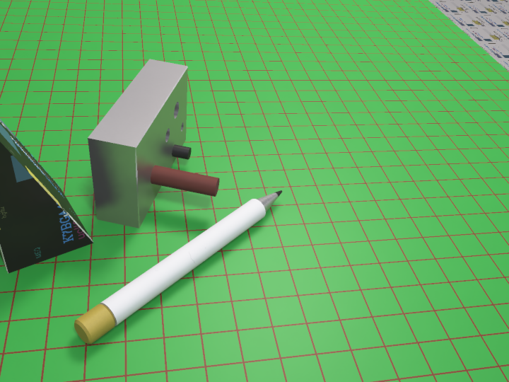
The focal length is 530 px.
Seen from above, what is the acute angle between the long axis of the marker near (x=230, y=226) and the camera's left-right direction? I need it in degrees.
49

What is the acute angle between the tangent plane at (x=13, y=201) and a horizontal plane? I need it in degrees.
90

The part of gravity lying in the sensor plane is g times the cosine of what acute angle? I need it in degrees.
40

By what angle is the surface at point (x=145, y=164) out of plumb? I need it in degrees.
0

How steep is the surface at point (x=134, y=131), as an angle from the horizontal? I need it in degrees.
0

